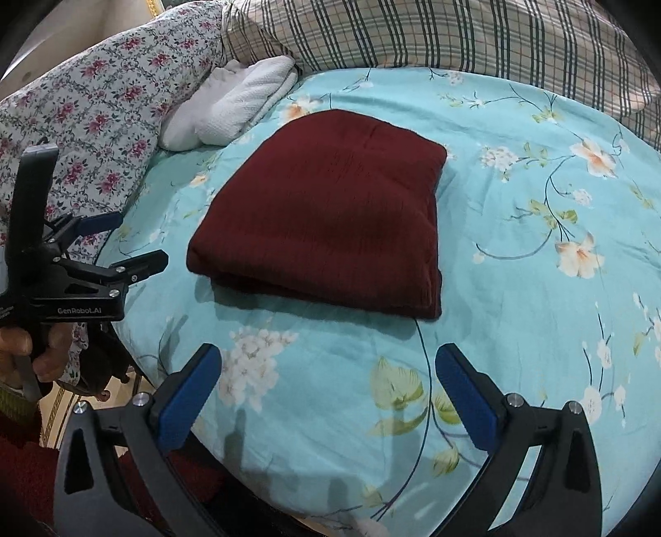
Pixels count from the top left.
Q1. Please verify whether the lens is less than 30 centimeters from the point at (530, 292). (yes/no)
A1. yes

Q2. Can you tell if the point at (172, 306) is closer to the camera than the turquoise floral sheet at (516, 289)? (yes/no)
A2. no

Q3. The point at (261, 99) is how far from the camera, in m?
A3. Around 0.491 meters.

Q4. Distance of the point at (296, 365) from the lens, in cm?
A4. It's roughly 18.7 centimeters from the lens.

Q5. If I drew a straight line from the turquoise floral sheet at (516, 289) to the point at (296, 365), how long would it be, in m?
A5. ~0.195 meters

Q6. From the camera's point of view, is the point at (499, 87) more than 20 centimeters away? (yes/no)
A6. yes

